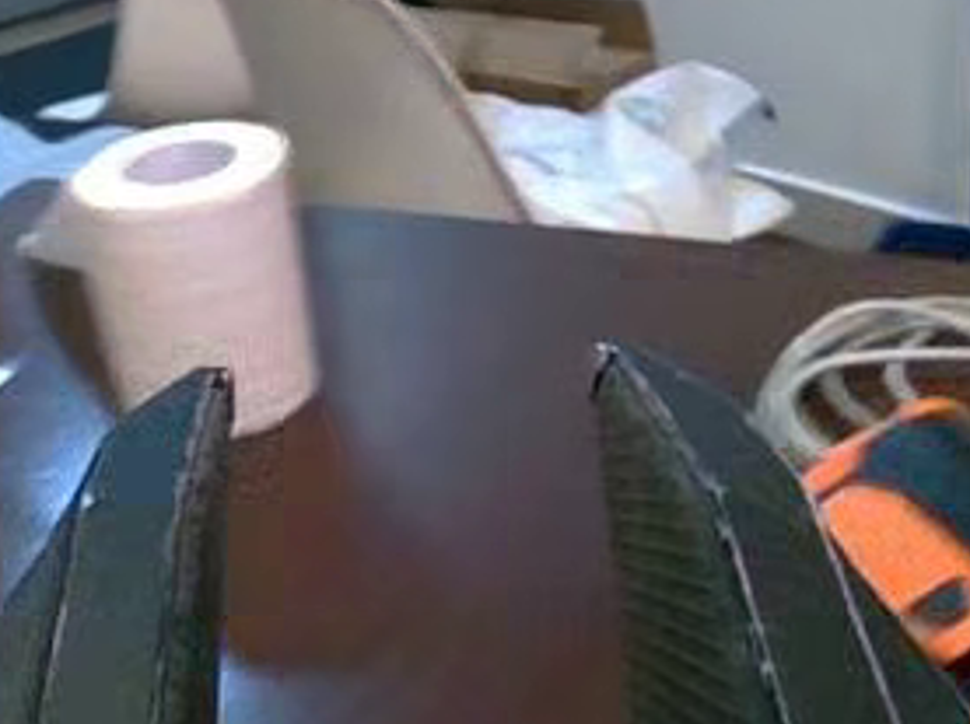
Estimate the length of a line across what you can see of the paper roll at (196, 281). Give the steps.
Physical size ≈ 7.7 cm
Endpoints: (90, 295), (298, 268)
Size in pixels = √((298 - 90)² + (295 - 268)²) = 210 px
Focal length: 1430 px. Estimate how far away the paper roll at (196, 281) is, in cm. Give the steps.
Depth = focal length · physical size / size in pixels = 1430 · 7.7 / 210 = 52.4 cm
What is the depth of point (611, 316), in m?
0.563
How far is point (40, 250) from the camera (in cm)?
71.3
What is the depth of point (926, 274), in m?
0.552
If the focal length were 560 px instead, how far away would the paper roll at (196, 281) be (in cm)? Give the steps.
Depth = focal length · physical size / size in pixels = 560 · 7.7 / 210 = 20.5 cm
